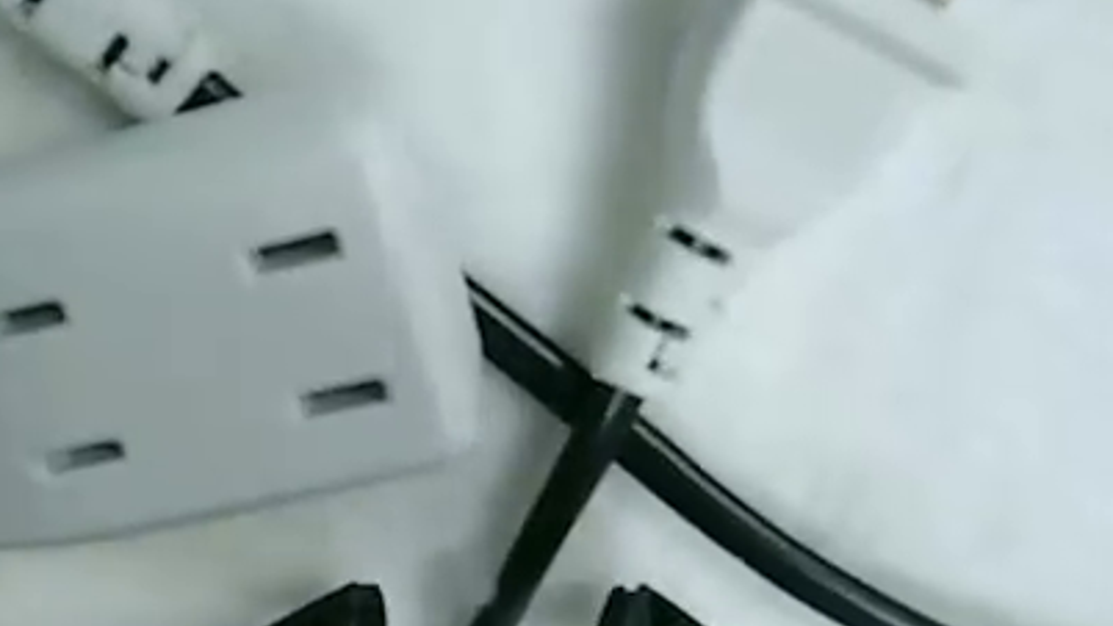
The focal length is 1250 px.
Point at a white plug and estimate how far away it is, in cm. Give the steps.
Pixel: (812, 59)
Endpoints: (683, 53), (906, 128)
Span in pixels = √((906 - 683)² + (128 - 53)²) = 235 px
Actual span ≈ 2.0 cm
Distance from the camera = focal length · actual span / span in pixels = 1250 · 2.0 / 235 = 10.6 cm
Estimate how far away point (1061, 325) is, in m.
0.123
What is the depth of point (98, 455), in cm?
10.8
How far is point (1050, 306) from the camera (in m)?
0.122
